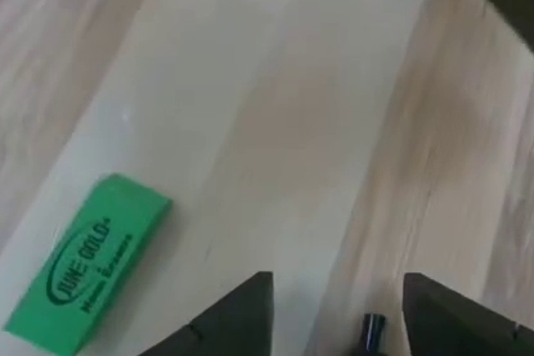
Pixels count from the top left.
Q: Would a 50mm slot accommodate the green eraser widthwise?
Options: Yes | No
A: Yes
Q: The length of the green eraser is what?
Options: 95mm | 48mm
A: 48mm
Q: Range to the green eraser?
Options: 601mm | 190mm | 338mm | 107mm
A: 107mm
